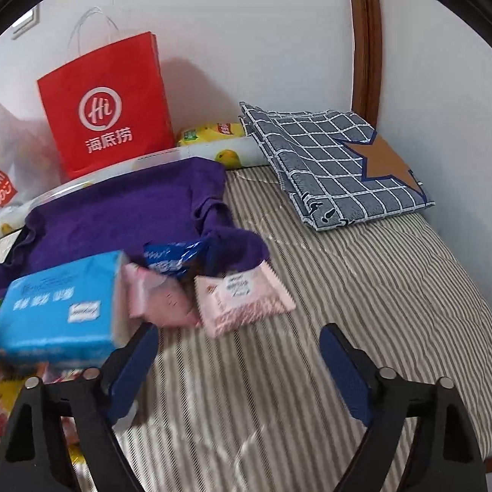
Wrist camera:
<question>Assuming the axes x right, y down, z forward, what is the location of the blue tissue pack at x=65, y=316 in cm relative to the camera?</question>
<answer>(-12.7, 3.9, 13.2)</answer>
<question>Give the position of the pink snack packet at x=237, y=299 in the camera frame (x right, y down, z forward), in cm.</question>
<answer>(-0.1, 3.0, 18.9)</answer>
